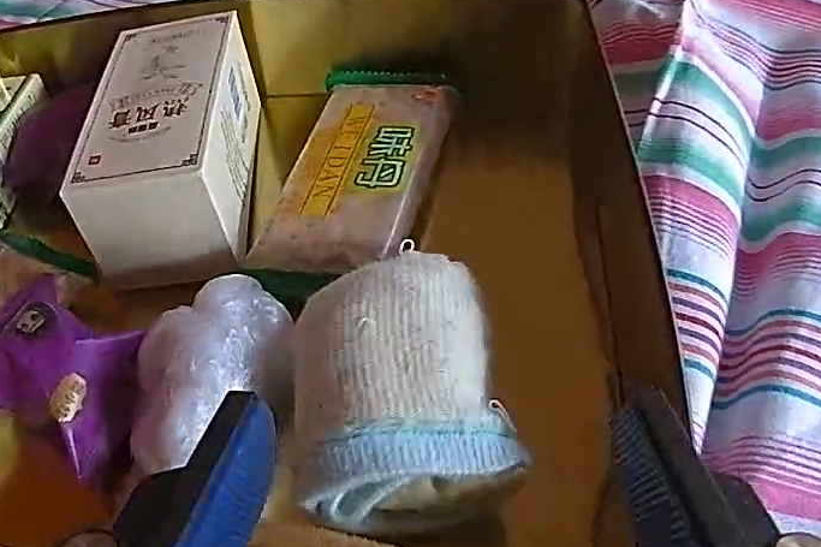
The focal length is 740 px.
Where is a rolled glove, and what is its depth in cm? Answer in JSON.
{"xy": [400, 379], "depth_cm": 17.5}
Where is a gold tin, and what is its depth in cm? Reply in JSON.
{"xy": [653, 283], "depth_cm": 18.6}
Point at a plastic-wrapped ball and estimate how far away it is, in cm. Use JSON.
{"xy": [208, 355], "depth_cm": 18.7}
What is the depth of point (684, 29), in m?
0.309
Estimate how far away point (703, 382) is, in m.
0.216
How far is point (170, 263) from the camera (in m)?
0.243
